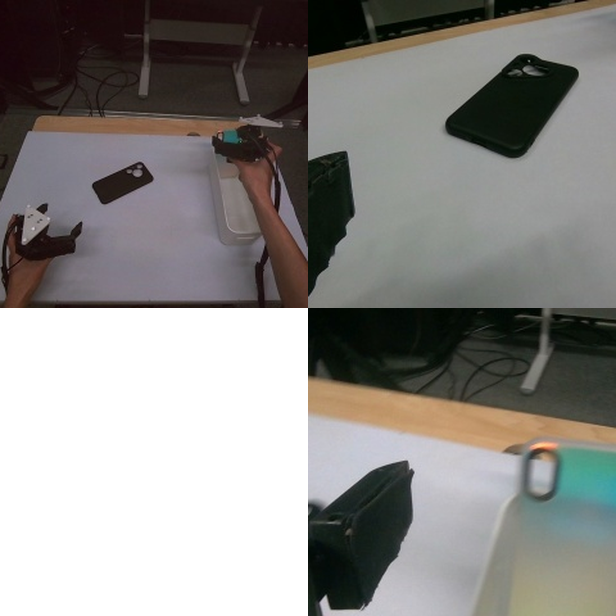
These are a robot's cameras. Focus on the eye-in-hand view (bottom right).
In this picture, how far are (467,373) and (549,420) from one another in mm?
1301

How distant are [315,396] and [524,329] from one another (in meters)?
1.69

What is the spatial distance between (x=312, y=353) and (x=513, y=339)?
113.0cm

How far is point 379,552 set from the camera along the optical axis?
0.08m

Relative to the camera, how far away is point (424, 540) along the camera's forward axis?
0.27 m

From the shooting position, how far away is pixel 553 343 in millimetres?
1685

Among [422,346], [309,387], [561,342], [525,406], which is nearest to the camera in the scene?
[309,387]

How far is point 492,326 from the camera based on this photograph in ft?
6.27

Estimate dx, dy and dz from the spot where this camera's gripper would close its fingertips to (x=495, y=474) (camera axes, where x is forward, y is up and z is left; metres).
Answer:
(0.194, -0.007, -0.014)

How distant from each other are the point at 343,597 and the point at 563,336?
1.97 m

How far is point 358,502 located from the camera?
0.240 feet

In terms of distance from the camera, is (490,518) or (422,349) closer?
(490,518)

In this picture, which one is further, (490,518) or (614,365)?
(614,365)

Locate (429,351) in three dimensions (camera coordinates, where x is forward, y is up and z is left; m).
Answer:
(1.598, 0.623, 0.178)

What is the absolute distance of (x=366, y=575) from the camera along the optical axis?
0.237 feet

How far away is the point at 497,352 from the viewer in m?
1.69

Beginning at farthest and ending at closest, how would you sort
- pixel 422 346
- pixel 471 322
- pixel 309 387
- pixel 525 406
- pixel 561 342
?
1. pixel 471 322
2. pixel 561 342
3. pixel 422 346
4. pixel 525 406
5. pixel 309 387

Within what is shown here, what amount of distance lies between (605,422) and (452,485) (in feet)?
3.77

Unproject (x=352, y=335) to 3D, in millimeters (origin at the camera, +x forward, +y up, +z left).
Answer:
(1418, 611, 522)

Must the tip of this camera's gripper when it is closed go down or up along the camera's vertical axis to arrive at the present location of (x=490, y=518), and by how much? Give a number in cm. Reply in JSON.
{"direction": "down", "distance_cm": 4.9}

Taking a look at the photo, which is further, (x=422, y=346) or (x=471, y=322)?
(x=471, y=322)

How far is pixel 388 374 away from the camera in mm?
1565

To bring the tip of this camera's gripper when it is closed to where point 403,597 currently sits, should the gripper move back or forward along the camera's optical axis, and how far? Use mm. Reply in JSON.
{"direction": "forward", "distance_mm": 126}

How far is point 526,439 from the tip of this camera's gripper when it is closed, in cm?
25.8

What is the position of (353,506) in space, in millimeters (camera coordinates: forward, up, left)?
(72, -11, 26)

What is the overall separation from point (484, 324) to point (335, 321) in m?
0.98

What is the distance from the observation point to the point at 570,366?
1514 mm
